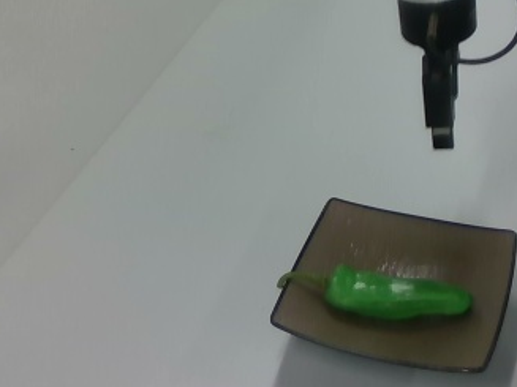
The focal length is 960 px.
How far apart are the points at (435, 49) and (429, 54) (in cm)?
0.9
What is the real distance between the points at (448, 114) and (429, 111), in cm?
1.8
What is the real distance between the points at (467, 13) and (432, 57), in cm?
5.4
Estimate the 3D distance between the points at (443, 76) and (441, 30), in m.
0.044
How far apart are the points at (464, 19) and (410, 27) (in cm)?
5.1
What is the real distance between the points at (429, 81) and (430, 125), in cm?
4.9
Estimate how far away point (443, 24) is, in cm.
91.9
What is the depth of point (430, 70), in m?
0.947
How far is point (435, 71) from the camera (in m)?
0.932
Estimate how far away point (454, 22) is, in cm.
91.9
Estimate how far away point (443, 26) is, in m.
0.920
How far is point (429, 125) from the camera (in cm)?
94.9
